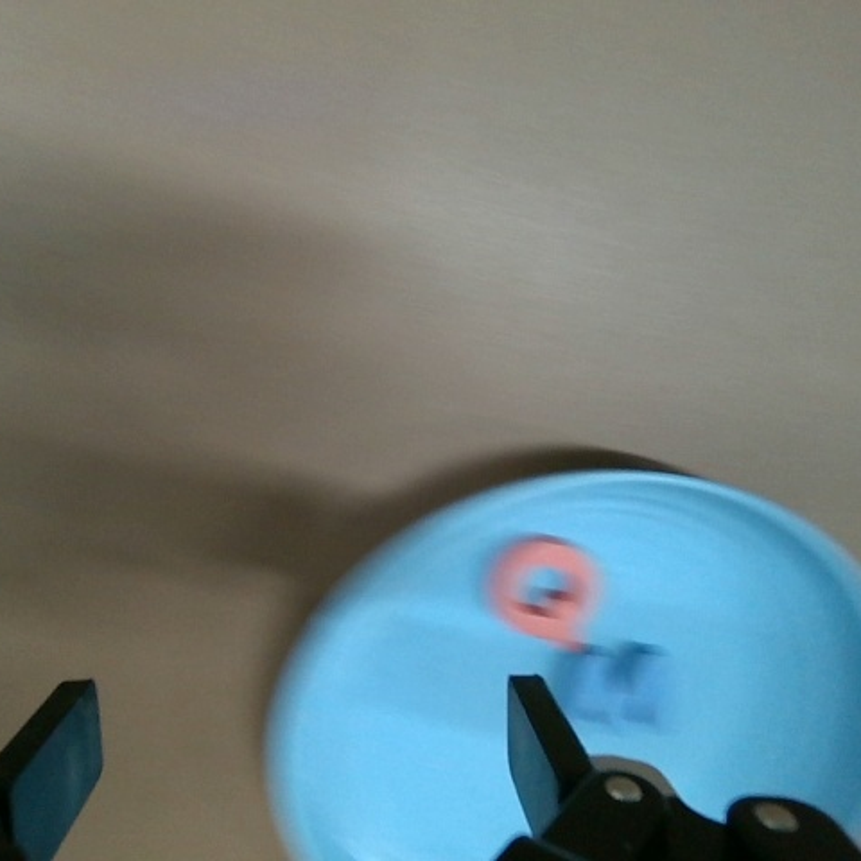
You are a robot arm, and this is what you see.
The approach-axis offset between the TCP and the blue plate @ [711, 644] is 6 cm.
The sideways correction needed to align the end effector with the blue plate is 13 cm right.
